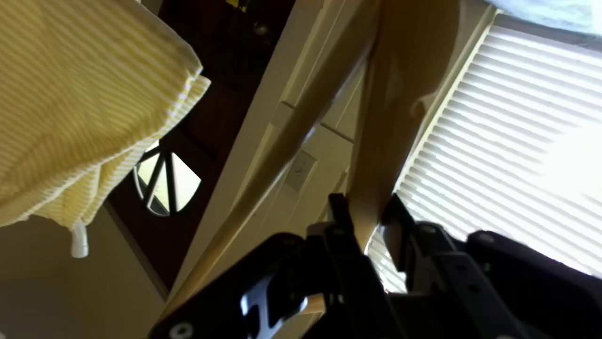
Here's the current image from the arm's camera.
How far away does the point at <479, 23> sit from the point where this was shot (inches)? The depth is 28 in.
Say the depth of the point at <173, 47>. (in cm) Depth: 24 cm.
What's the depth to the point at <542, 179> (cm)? I'd say 66 cm.
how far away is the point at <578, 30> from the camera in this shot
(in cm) The camera is 60 cm from the point at <578, 30>.
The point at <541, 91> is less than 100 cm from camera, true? Yes
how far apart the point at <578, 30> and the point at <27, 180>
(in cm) About 83 cm.
